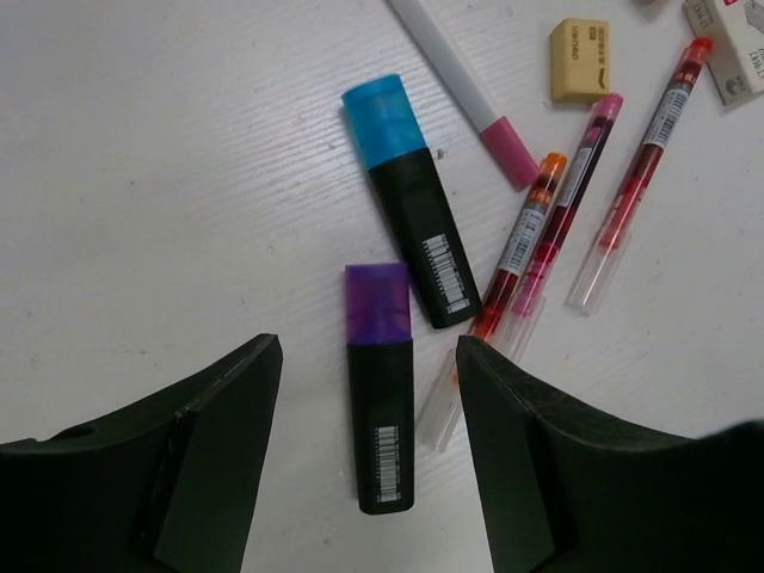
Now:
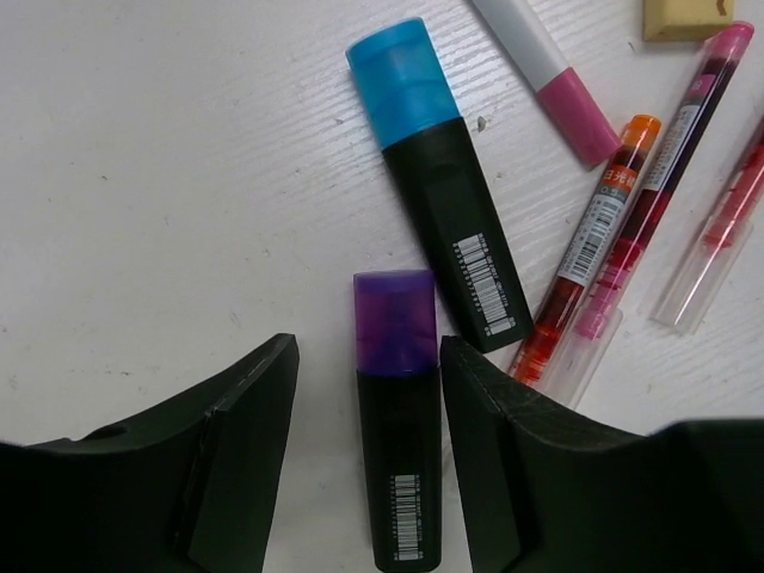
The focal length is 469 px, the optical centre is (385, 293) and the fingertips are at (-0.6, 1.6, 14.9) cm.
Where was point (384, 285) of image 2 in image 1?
[370, 273]
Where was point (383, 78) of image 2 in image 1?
[370, 116]
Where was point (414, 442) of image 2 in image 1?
[395, 399]
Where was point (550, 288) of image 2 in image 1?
[494, 278]
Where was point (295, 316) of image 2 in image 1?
[294, 301]
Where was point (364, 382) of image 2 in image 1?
[353, 351]
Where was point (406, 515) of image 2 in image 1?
[387, 461]
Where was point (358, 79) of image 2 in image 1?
[350, 116]
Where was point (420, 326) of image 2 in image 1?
[397, 306]
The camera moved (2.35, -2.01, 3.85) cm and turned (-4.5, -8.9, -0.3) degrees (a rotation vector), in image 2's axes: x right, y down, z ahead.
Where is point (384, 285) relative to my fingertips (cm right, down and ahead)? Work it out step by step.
Match in image 1: (370, 273)
Lens distortion: small
Corrected for the turn = (370, 273) rotated by (4.5, 8.9, 0.3) degrees = (444, 236)
Parallax in x = 444 - 384 = 60 px
Pixels from centre = 444 - 385 = 59 px
Depth = (focal length × move right - pixels from centre × move ahead) / parallax = (469 × 2.35 - 59 × 3.85) / 60 = (1102.15 - 227.15) / 60 = 875 / 60 = 14.6 cm
Right of the camera = (x - centre x) × depth / focal length = (384 - 385) × 14.6 / 469 = 0.0 cm
Down from the camera = (y - centre y) × depth / focal length = (285 - 293) × 14.6 / 469 = -0.2 cm
From the fingertips = (right, down, depth) - fingertips = (0.0, -0.2, 14.6) - (-0.6, 1.6, 14.9) = (0.6, -1.8, -0.3) cm
Is that point where the fingertips would close? maybe
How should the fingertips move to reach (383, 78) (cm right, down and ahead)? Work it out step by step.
Match in image 1: (370, 116)
Lens distortion: small
Corrected for the turn = (370, 116) rotated by (4.5, 8.9, 0.3) degrees = (445, 71)
Parallax in x = 445 - 383 = 62 px
Pixels from centre = 445 - 385 = 60 px
Depth = (focal length × move right - pixels from centre × move ahead) / parallax = (469 × 2.35 - 60 × 3.85) / 62 = (1102.15 - 231) / 62 = 871.15 / 62 = 14.1 cm
Right of the camera = (x - centre x) × depth / focal length = (383 - 385) × 14.1 / 469 = -0.1 cm
Down from the camera = (y - centre y) × depth / focal length = (78 - 293) × 14.1 / 469 = -6.5 cm
From the fingertips = (right, down, depth) - fingertips = (-0.1, -6.5, 14.1) - (-0.6, 1.6, 14.9) = (0.5, -8.1, -0.8) cm
Is that point where the fingertips would close? no
